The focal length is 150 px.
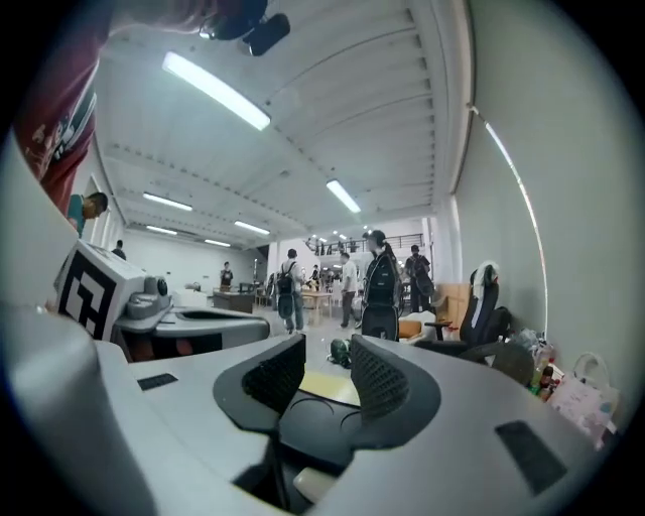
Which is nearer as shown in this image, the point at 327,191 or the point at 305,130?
the point at 305,130

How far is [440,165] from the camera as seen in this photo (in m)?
1.954

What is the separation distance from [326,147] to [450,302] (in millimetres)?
3308

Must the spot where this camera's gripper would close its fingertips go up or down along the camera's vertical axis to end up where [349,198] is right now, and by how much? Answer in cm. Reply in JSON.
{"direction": "up", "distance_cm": 130.6}

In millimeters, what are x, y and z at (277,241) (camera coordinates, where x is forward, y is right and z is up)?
(5000, -1676, 701)

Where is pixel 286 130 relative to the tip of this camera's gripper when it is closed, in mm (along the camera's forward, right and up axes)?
(1657, -576, 1940)

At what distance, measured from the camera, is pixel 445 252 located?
2.697 metres

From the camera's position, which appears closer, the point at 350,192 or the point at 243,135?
the point at 243,135

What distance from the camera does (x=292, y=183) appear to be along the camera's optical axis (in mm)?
3024

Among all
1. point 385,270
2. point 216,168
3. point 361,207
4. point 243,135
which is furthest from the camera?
point 361,207

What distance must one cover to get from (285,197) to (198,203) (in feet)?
8.517

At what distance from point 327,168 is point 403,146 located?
1.377 metres

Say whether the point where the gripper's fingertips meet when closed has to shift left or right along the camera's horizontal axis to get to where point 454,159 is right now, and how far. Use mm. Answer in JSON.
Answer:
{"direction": "right", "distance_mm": 1831}

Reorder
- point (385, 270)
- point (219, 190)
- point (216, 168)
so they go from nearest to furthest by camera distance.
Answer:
point (385, 270)
point (216, 168)
point (219, 190)

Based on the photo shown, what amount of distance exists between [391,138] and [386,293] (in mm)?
2215

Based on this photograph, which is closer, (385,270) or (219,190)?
(385,270)

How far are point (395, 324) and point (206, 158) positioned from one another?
3.814m

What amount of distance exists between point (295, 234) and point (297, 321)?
2917 millimetres

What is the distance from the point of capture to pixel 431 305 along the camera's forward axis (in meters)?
2.632

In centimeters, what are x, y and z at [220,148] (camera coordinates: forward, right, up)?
(190.1, -178.5, 189.3)

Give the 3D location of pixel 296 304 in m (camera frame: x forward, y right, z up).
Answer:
(3.192, -0.657, -0.917)

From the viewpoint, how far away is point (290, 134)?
1.840 metres

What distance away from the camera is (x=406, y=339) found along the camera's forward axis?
6.396ft

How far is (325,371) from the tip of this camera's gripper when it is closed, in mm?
2265

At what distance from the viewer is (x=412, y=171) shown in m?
2.466

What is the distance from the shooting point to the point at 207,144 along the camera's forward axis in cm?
175.1

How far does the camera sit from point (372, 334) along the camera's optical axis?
54.22 inches
